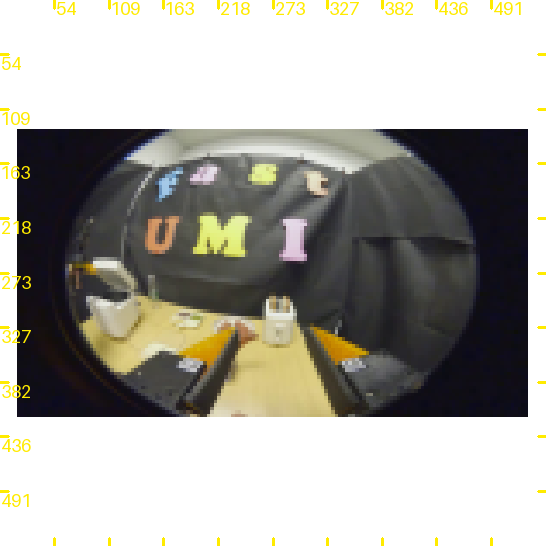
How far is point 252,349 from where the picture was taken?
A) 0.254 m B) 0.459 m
B) 0.459 m

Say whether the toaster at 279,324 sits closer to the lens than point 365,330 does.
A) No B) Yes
B) Yes

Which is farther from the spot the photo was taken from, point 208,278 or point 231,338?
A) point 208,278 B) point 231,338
A) point 208,278

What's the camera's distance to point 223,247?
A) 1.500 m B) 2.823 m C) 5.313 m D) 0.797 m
D) 0.797 m

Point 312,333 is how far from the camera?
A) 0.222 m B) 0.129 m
B) 0.129 m

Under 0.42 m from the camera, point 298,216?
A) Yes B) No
B) No

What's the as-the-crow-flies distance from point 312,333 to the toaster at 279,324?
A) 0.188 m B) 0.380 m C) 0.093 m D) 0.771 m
B) 0.380 m

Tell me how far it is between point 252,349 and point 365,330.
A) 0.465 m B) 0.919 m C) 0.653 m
C) 0.653 m

